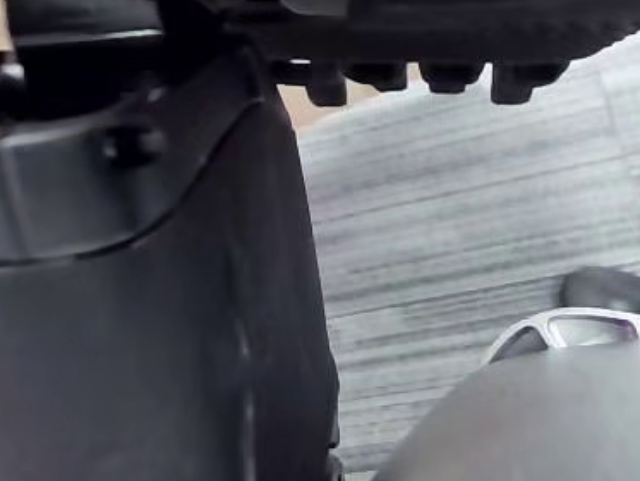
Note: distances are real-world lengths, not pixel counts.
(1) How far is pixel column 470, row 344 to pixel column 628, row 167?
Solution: About 25.6 cm.
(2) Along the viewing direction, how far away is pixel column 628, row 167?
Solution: About 52.5 cm.
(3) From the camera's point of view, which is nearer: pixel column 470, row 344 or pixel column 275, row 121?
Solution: Pixel column 275, row 121.
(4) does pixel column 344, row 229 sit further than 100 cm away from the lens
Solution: No.
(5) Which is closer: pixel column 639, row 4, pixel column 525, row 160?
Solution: Pixel column 639, row 4.
